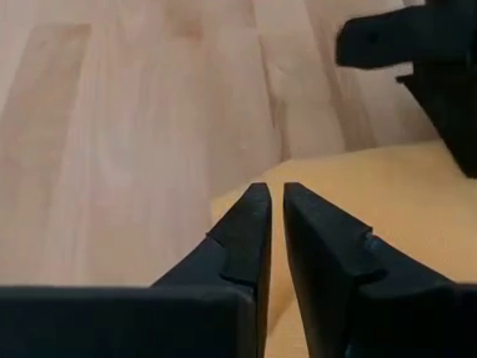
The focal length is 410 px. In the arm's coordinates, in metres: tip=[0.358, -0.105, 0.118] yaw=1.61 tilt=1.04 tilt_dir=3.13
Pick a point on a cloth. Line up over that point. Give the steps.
Cloth: pixel (471, 226)
Where the gripper would land: (239, 330)
Offset right in the image ≈ 0.124 m
Offset up in the image ≈ 0.046 m
Image right, in the arm's axes = (cos(yaw), sin(yaw)) = (cos(1.61), sin(1.61)) = (-0.039, 0.999)
Image up, in the arm's axes = (-sin(yaw), cos(yaw)) = (-0.999, -0.039)
Move = offset right · image right + offset up · image up = 0.124 · (-0.039, 0.999) + 0.046 · (-0.999, -0.039) = (-0.051, 0.122) m
Goal = tip + move = (0.358, -0.105) + (-0.051, 0.122) = (0.307, 0.017) m
Length of the move = √((-0.051)² + 0.122²) = 0.132 m
Lined up to begin with (within 0.02 m)? 0.132 ≥ 0.02, so no
